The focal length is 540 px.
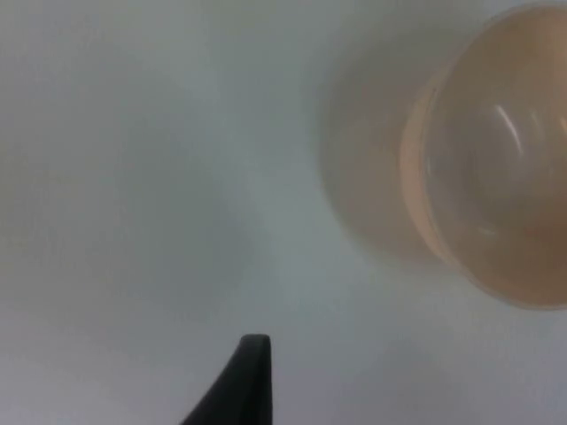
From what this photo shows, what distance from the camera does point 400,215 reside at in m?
0.314

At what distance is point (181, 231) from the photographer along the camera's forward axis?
0.282 meters

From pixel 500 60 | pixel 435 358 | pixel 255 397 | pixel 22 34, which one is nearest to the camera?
pixel 255 397

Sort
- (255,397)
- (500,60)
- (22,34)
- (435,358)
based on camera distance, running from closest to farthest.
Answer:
(255,397) → (22,34) → (500,60) → (435,358)

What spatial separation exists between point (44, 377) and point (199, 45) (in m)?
0.183

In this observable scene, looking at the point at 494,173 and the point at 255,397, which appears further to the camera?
the point at 494,173

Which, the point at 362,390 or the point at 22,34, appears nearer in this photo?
the point at 22,34

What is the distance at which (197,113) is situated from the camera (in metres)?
0.282

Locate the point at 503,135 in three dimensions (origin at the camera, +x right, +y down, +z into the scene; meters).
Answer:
(0.130, -0.052, 0.329)

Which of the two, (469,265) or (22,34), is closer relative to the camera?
(22,34)

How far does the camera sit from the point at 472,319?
32.9 centimetres

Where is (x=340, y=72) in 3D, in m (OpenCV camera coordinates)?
(0.030, -0.083, 0.301)

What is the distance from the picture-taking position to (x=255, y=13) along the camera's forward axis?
0.288 m

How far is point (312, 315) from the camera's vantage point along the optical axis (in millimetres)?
303

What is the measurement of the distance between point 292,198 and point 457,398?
15.7 cm

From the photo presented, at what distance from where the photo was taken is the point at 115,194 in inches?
10.76

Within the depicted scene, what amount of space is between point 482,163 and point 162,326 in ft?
0.677

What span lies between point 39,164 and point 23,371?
101 millimetres

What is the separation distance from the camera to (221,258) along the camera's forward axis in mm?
288

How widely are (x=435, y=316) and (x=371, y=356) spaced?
0.045m

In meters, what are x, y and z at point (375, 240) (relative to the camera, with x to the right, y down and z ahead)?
(0.051, 0.010, 0.311)

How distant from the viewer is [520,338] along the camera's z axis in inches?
13.30

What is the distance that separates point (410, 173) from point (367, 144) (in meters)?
0.044
